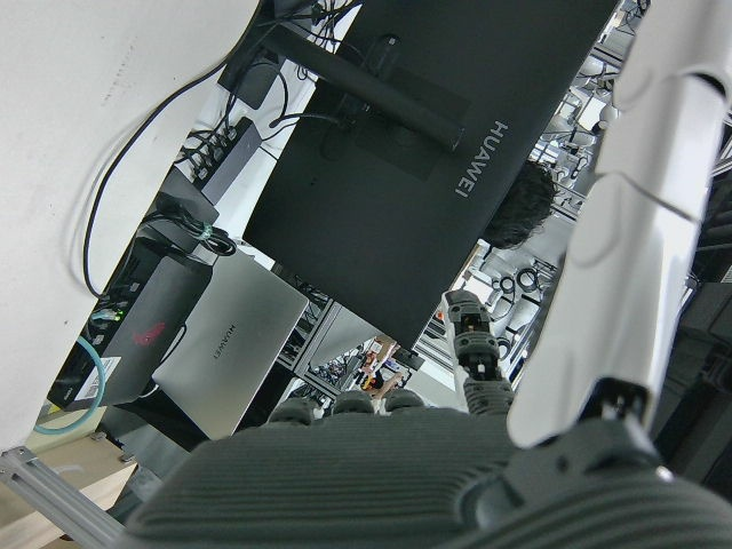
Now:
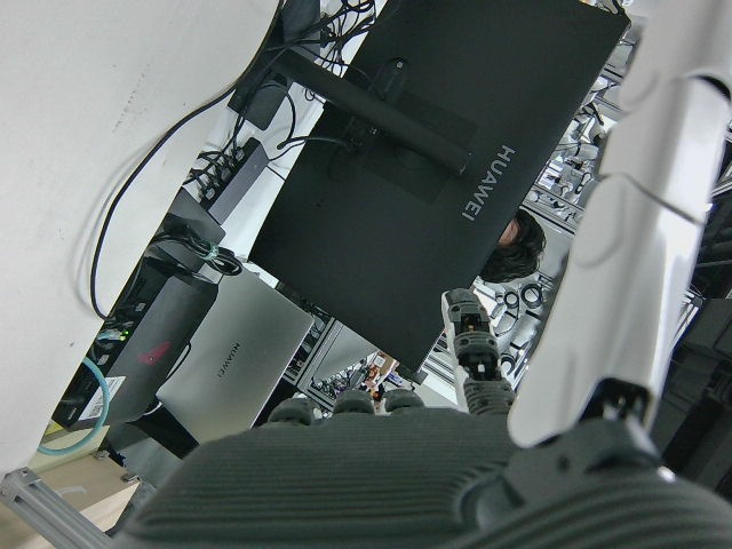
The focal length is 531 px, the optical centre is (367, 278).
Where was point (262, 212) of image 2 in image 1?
[255, 193]
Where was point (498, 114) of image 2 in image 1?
[490, 90]
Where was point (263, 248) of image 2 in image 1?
[257, 229]
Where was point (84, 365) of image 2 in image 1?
[78, 344]
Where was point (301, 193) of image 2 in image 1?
[294, 172]
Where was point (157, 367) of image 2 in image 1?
[152, 348]
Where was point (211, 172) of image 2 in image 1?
[203, 151]
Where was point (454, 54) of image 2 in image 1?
[447, 29]
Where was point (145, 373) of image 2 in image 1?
[141, 354]
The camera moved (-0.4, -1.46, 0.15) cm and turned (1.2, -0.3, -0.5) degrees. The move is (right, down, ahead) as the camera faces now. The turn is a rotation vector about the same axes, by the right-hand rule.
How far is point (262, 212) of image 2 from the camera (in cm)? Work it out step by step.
Match in image 1: (255, 193)
Lens distortion: small
Without the rotation = (255, 193) rotated by (-1.2, 0.3, 0.5) degrees = (259, 203)
Parallax in y = 203 - 212 = -9 px, too small to triangulate
Depth ~ 100.2 cm
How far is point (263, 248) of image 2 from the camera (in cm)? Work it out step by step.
Match in image 1: (257, 229)
Lens distortion: small
Without the rotation = (257, 229) rotated by (-1.2, 0.3, 0.5) degrees = (260, 239)
Parallax in y = 239 - 248 = -9 px, too small to triangulate
Depth ~ 80.8 cm
